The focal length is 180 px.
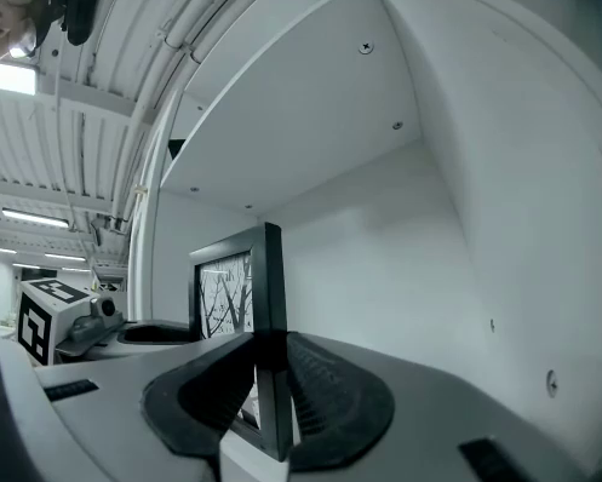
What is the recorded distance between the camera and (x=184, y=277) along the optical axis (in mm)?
266

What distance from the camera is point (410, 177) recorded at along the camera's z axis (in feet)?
0.890

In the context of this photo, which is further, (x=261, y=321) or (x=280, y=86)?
(x=280, y=86)

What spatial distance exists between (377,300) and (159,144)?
19.65 inches

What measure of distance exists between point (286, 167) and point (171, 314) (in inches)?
12.04

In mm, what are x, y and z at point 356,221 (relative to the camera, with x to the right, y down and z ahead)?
(97, -35, 317)

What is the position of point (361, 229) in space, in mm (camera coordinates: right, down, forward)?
(103, -20, 311)

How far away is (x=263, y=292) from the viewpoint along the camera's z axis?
0.110m

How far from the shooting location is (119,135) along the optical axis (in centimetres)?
108.3

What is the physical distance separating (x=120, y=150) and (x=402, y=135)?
7.790 ft

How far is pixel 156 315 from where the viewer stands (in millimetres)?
212

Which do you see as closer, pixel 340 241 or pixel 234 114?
pixel 234 114

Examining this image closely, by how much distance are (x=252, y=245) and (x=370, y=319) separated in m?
0.254

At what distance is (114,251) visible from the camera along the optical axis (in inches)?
109.43

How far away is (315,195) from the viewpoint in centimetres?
37.1

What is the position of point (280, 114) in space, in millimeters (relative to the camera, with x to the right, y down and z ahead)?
(-20, -151, 192)

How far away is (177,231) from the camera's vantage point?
275 millimetres

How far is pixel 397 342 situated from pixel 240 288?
265 millimetres

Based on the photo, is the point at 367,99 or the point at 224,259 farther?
the point at 367,99

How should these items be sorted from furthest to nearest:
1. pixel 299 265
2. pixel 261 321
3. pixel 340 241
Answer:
pixel 299 265 > pixel 340 241 > pixel 261 321

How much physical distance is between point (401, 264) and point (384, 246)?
38mm

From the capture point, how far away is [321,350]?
0.275 feet

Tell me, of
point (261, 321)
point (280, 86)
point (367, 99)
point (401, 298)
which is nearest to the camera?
point (261, 321)
